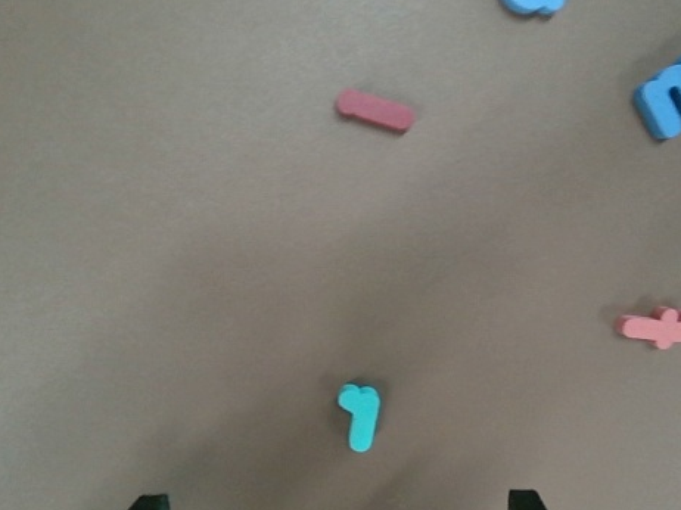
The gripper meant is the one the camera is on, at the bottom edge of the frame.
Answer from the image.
(1) Please find the distance between the short pink foam bar @ <355, 105> and the gripper's fingertips. In centimeters, please. Round it.
Solution: 14
